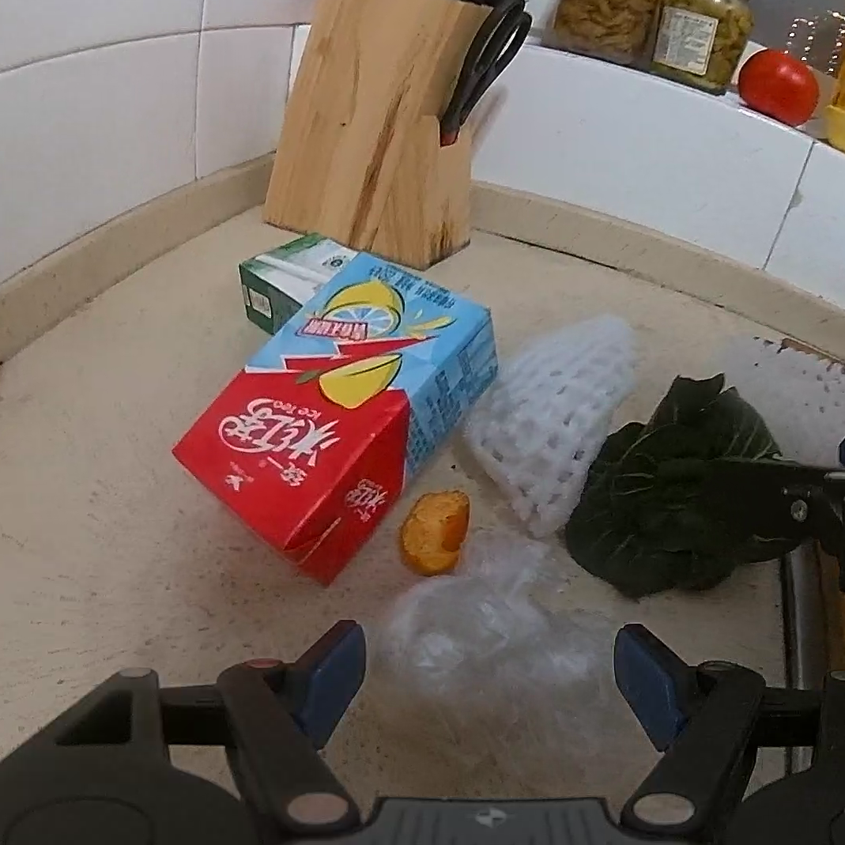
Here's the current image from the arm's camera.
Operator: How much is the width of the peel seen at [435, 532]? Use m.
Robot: about 0.025m
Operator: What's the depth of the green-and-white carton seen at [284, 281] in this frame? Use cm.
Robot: about 27.4cm
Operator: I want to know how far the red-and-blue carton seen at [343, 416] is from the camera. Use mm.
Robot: about 185mm
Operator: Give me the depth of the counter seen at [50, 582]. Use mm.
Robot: about 176mm
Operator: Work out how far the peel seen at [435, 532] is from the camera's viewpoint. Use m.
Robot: about 0.207m
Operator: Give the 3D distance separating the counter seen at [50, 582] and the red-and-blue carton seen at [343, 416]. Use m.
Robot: about 0.132m
